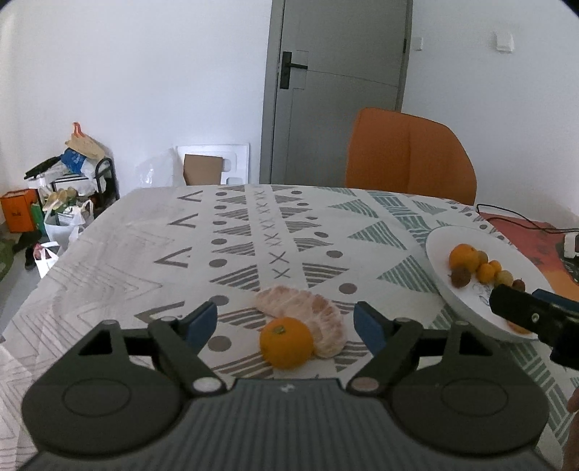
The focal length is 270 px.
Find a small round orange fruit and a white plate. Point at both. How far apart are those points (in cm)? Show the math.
Small round orange fruit: at (286, 341), depth ≈ 18.1 cm
White plate: at (445, 236), depth ≈ 31.4 cm
Offset in the image plane ≈ 22.4 cm
Depth offset = 31.4 − 18.1 = 13.3 cm
Distance = √(offset in the image plane² + depth offset²) = √(22.4² + 13.3²) = 26.1 cm
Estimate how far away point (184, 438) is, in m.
0.040
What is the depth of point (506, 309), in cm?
13.6
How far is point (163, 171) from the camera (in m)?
1.412
